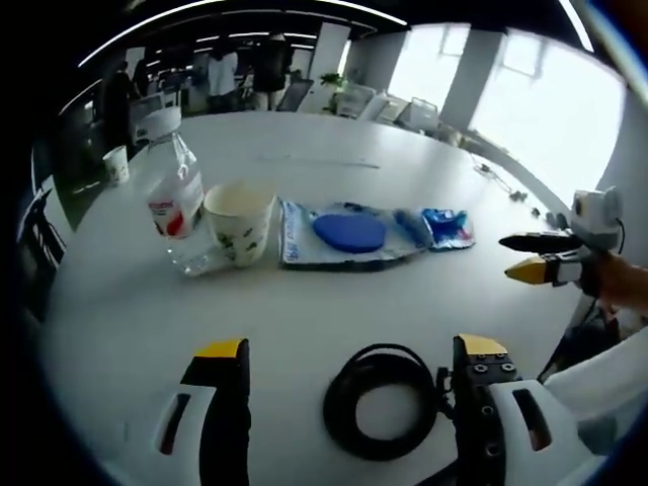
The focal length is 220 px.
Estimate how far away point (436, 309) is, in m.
0.249
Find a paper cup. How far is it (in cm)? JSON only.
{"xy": [237, 208], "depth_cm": 19.8}
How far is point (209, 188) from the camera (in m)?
0.318
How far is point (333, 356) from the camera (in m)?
0.185
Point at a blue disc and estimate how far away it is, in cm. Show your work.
Position in the image: (354, 233)
Opposite edges: (316, 233), (385, 233)
Size in the image = 385 - 316 = 69 px
Actual size ~ 10.1 cm
Distance = focal length * actual size / size in the image = 220 * 10.1 / 69 = 32.2 cm
